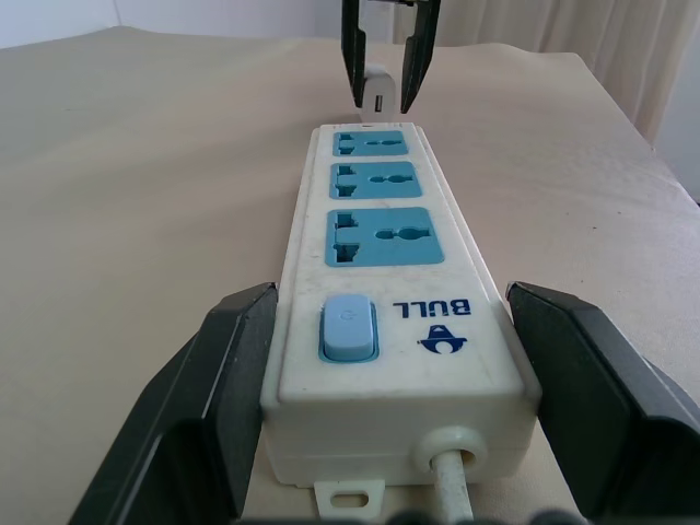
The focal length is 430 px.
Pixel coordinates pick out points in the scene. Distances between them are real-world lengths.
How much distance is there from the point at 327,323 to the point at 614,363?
54 mm

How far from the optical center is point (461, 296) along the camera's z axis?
108 mm

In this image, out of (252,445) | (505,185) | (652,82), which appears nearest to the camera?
(252,445)

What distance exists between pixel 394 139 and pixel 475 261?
0.107 metres

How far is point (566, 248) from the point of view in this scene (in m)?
0.194

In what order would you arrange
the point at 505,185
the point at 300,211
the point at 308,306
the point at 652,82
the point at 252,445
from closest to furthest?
the point at 252,445, the point at 308,306, the point at 300,211, the point at 505,185, the point at 652,82

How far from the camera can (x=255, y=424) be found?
8.0 centimetres

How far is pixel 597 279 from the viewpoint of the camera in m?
0.176

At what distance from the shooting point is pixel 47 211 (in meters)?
0.219

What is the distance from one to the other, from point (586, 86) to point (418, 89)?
265 millimetres

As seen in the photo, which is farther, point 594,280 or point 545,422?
point 594,280

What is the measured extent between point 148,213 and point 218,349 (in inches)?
6.72

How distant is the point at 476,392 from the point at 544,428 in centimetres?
1.6

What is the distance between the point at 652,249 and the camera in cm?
19.3

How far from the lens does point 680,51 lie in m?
0.964

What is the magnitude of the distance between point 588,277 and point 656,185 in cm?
12.0

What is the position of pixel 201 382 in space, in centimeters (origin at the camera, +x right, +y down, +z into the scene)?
(-2.2, 1.8, 6.5)

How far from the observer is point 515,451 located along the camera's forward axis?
0.302 ft

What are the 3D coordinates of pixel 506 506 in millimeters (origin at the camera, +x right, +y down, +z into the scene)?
(37, 57, 100)

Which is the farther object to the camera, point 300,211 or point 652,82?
point 652,82

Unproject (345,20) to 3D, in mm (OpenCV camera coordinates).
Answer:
(-3, -146, 255)

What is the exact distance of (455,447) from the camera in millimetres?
88

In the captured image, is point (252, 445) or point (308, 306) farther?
point (308, 306)
